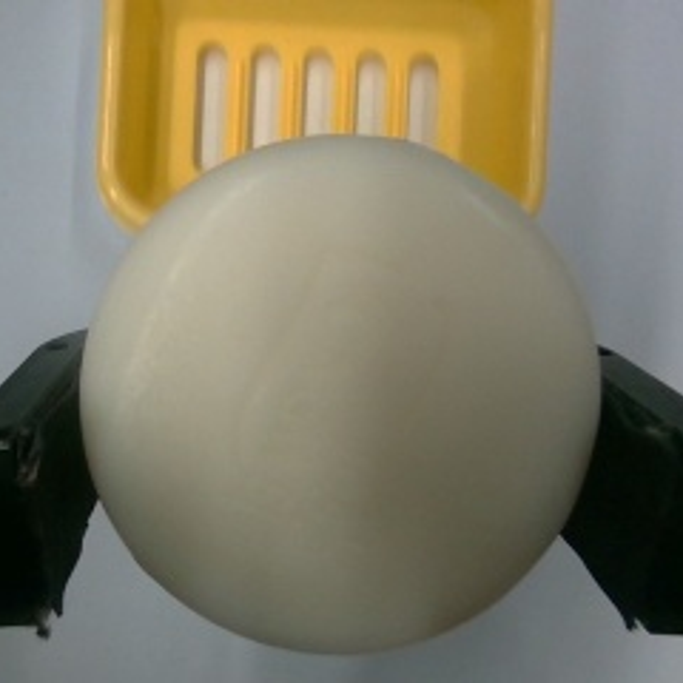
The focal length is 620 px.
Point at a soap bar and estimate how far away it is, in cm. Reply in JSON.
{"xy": [342, 374], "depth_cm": 6.1}
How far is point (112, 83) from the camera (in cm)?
17.6
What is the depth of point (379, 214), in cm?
6.2
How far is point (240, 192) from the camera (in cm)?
6.5
